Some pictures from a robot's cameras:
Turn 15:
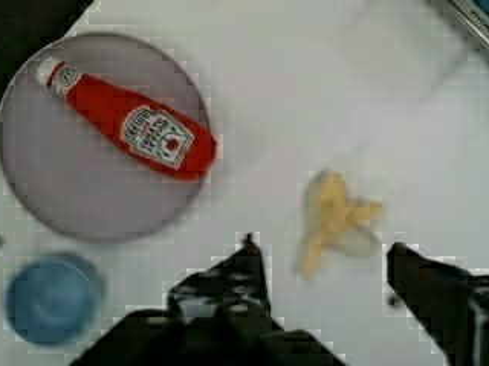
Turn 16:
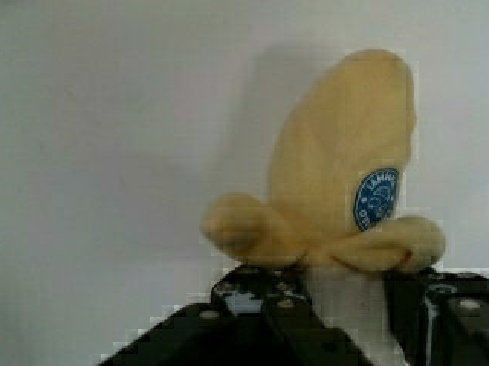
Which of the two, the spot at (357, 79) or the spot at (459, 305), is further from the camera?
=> the spot at (357, 79)
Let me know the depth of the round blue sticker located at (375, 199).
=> 15.3 cm
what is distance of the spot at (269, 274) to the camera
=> 14.0 cm
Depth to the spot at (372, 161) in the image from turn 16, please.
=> 15.2 cm
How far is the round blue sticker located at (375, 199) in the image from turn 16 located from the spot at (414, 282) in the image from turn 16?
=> 3.0 cm
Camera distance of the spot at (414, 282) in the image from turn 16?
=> 13.6 cm
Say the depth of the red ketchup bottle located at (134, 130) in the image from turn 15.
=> 50.5 cm
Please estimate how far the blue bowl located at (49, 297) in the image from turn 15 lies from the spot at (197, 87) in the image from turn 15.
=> 30.1 cm
